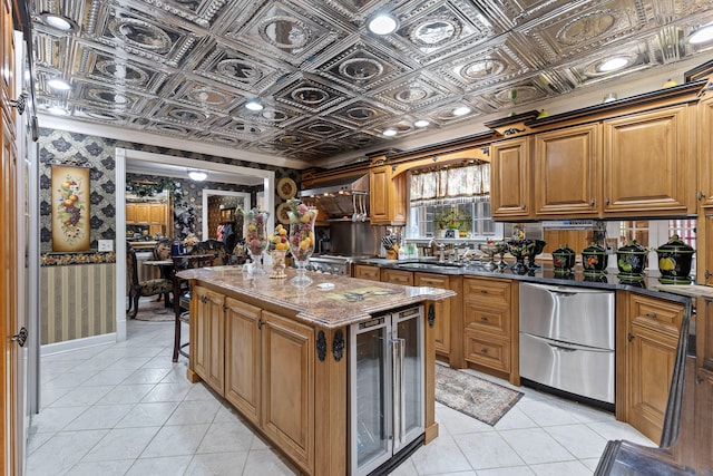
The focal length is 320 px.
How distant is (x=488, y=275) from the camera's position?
2.95m

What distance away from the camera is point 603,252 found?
9.07 ft

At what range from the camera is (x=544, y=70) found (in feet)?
8.93

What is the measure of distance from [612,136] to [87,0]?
3846 millimetres

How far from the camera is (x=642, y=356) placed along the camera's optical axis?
2168 mm

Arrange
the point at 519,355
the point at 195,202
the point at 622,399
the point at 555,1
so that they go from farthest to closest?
1. the point at 195,202
2. the point at 519,355
3. the point at 622,399
4. the point at 555,1

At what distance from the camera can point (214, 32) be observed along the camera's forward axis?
220 centimetres

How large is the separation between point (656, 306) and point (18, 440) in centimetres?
339

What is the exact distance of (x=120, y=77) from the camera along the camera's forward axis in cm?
281

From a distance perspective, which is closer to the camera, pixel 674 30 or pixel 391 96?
pixel 674 30

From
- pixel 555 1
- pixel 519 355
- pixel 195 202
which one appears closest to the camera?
pixel 555 1

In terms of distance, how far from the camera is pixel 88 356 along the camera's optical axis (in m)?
3.58

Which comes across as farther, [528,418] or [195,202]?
[195,202]

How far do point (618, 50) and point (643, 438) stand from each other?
2741 millimetres

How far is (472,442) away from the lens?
2.04 meters

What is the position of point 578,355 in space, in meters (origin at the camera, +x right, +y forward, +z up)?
(1.70, 2.45, -0.89)

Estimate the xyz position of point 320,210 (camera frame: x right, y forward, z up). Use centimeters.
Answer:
(-64, 564, 49)

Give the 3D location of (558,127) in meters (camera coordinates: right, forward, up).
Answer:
(1.87, 2.96, 1.02)

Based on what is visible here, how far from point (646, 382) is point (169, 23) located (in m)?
3.95

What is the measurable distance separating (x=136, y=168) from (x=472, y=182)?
6.22 metres

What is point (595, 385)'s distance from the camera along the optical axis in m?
2.38

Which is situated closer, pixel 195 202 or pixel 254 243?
pixel 254 243

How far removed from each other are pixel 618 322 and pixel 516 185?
1505 mm
